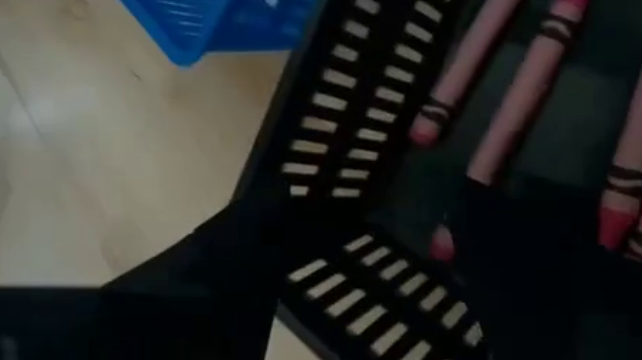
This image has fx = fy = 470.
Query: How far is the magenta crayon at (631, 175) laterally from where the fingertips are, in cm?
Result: right 6.1 centimetres
